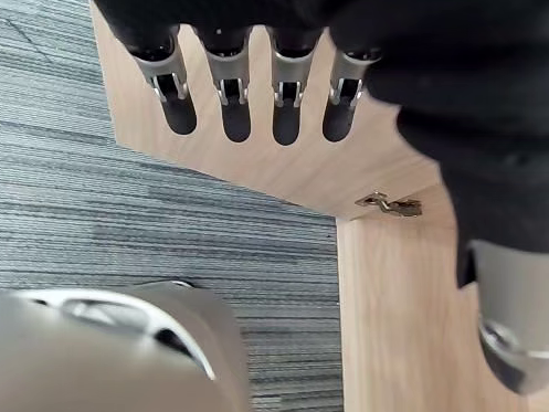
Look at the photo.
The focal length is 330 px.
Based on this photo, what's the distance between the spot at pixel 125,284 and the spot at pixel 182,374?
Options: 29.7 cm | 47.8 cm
47.8 cm

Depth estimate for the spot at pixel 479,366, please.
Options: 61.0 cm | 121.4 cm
61.0 cm

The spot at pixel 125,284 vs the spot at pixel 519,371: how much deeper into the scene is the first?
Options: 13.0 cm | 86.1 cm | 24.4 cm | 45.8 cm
45.8 cm

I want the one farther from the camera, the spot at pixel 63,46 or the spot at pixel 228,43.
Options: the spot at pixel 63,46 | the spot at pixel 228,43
the spot at pixel 63,46

